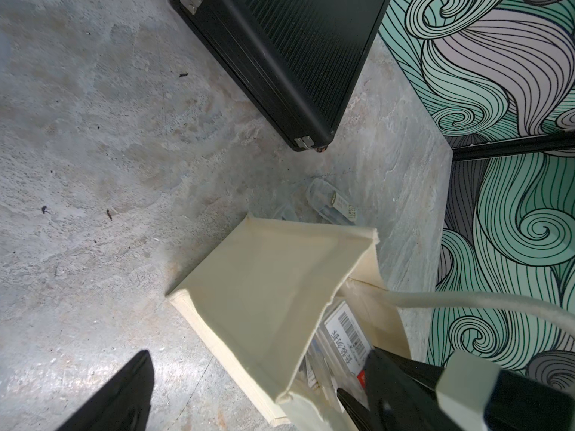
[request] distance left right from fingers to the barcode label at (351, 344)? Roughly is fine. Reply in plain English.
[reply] The sideways correction needed to align the end effector with the barcode label at (351, 344) is 82 millimeters right.
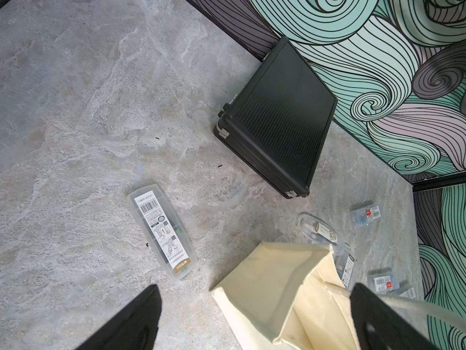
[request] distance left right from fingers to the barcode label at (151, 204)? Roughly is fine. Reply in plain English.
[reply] The sideways correction needed to align the end effector with the barcode label at (151, 204) is 146 millimeters left.
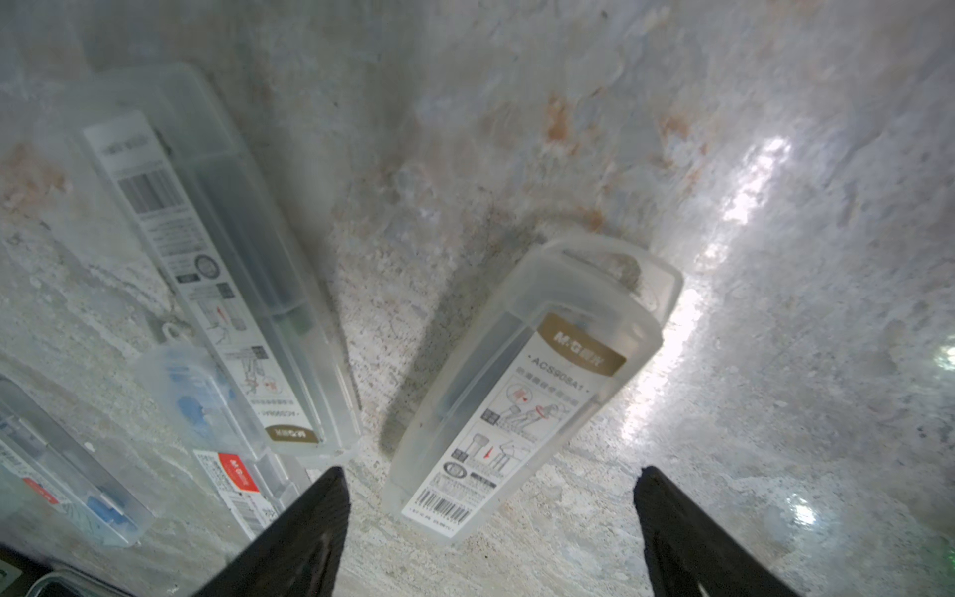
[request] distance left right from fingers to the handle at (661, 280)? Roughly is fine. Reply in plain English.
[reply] The sideways correction needed to align the end effector with the handle at (661, 280) is 52 millimeters right.
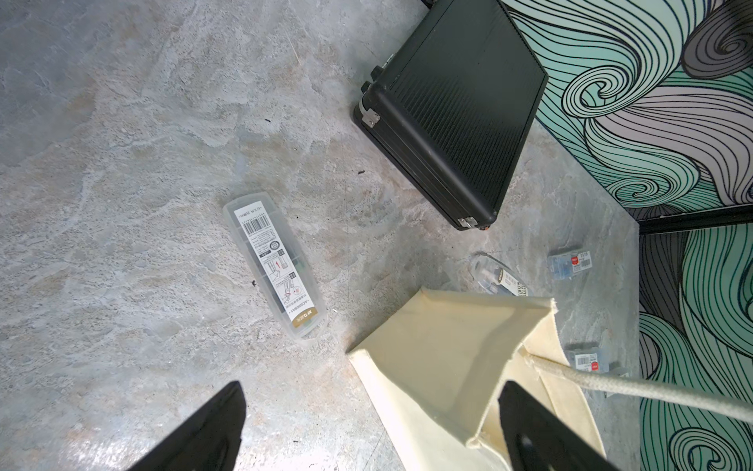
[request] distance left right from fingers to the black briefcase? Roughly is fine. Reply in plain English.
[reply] The sideways correction needed to align the end effector with the black briefcase is 87 millimeters right.
